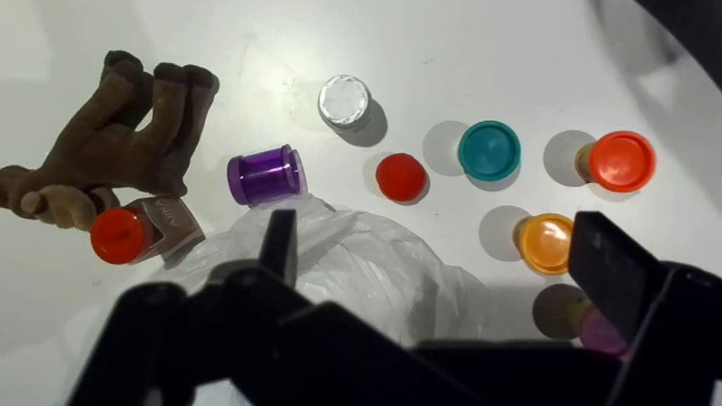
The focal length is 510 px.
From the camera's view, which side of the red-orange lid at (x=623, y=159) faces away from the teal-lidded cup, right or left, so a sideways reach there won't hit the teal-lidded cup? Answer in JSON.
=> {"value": "right"}
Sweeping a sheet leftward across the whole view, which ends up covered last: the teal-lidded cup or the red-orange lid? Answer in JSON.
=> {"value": "the teal-lidded cup"}
